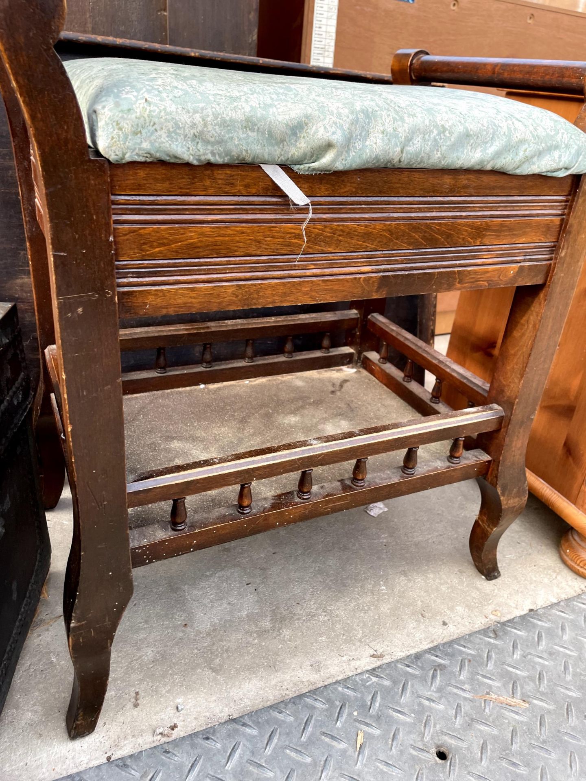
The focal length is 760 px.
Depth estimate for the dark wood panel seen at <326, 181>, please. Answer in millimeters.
734 millimeters.
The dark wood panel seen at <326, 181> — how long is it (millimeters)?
Estimated 448 millimeters.
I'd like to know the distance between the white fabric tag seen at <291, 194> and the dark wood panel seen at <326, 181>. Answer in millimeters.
It's about 57 millimeters.
